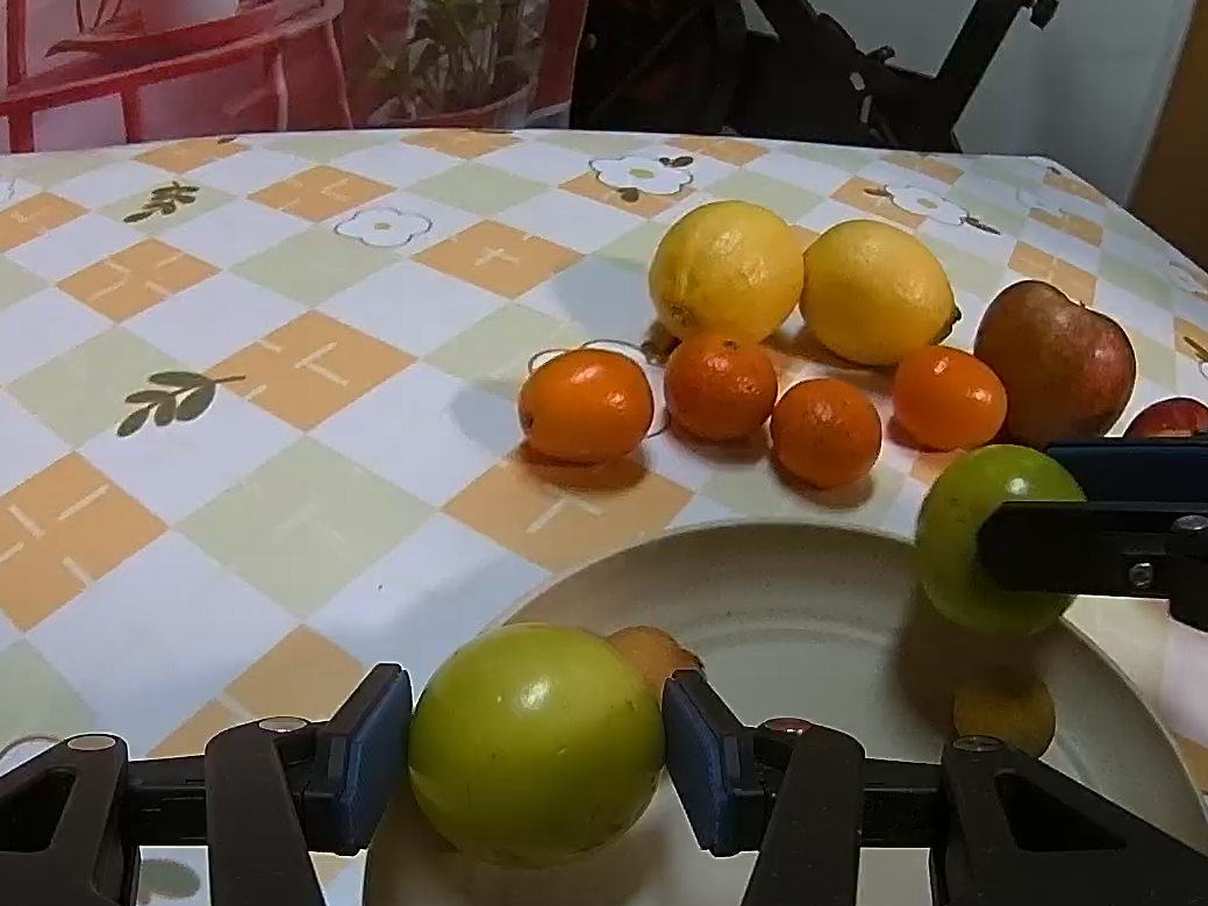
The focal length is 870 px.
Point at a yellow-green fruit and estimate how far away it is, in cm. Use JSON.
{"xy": [536, 742], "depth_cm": 13.2}
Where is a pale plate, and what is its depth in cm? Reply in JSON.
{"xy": [1119, 685], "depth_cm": 18.9}
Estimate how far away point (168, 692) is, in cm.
20.2
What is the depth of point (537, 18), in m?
1.192
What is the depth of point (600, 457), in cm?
26.5
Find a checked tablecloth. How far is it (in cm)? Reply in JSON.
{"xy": [83, 392], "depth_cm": 28.4}
